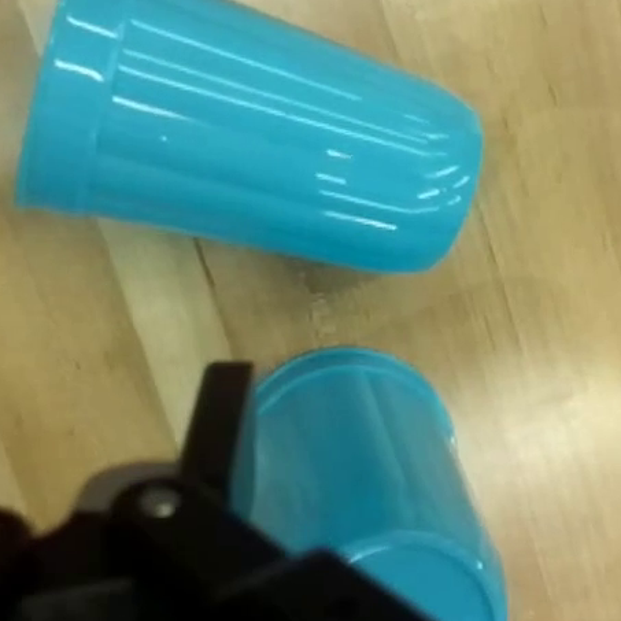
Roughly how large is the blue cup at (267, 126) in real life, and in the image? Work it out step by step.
Actual span ~ 11.8 cm
Endpoints: (42, 68), (474, 181)
Span in pixels = sqrt((474 - 42)**2 + (181 - 68)**2) = 447 px
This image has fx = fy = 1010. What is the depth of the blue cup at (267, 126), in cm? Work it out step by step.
Distance = focal length * actual span / span in pixels = 1010 * 11.8 / 447 = 26.7 cm
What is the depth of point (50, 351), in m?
0.328
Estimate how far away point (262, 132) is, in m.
0.260
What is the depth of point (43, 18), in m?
0.314
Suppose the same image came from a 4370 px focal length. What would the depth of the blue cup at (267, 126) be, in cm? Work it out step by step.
Distance = focal length * actual span / span in pixels = 4370 * 11.8 / 447 = 115.4 cm
